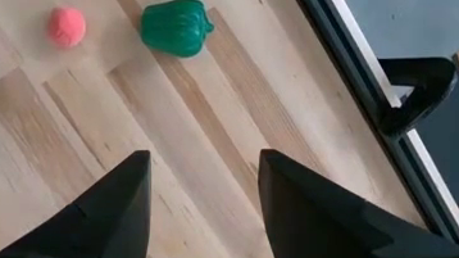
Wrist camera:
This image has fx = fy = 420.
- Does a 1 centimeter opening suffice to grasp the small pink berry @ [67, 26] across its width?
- no
